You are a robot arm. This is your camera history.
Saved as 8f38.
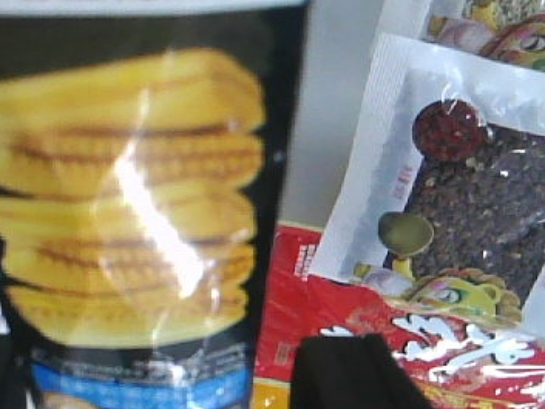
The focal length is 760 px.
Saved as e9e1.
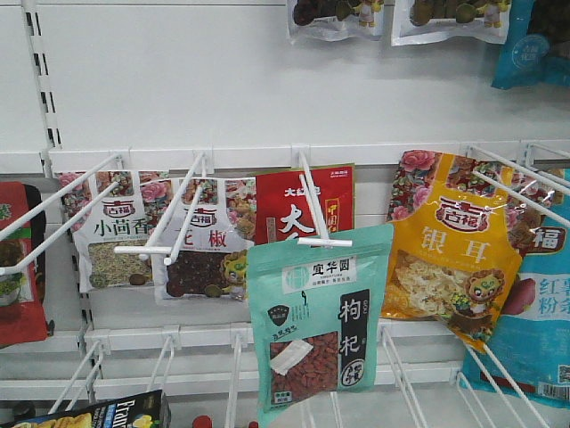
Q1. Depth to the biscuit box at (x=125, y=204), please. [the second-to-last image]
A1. 7.2 cm

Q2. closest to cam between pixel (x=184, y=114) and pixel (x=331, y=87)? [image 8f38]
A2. Pixel (x=184, y=114)

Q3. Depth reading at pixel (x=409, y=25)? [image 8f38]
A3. 32.7 cm

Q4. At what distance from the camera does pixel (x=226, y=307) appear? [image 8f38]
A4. 8.7 cm

